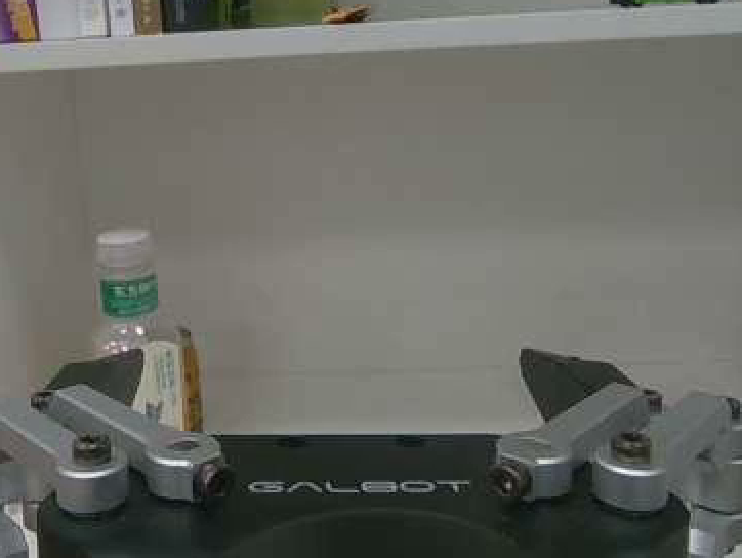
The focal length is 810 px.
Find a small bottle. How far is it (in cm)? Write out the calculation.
Position in the image: (132, 323)
Opposite edges: (95, 335), (179, 328)
Size in pixels = sqrt((179 - 95)**2 + (335 - 328)**2) = 84 px
Real size ~ 6.1 cm
Depth = focal length * real size / size in pixels = 810 * 6.1 / 84 = 58.8 cm
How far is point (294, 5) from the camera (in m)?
0.62
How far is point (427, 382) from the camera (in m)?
0.78
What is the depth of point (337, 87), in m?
0.76
